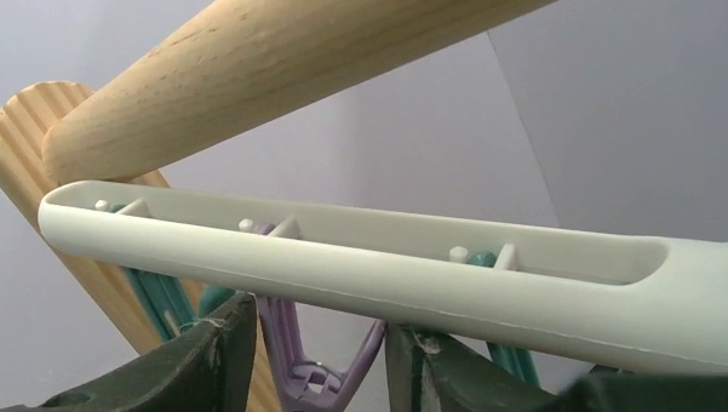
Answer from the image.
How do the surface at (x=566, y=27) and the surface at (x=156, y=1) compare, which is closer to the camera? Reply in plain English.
Between the surface at (x=566, y=27) and the surface at (x=156, y=1), the one closer to the camera is the surface at (x=156, y=1).

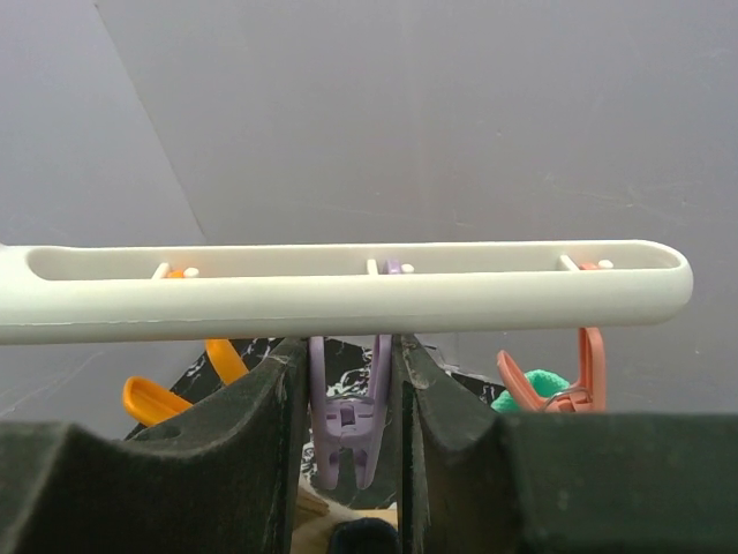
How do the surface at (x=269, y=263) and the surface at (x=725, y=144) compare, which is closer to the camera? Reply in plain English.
Between the surface at (x=269, y=263) and the surface at (x=725, y=144), the one closer to the camera is the surface at (x=269, y=263).

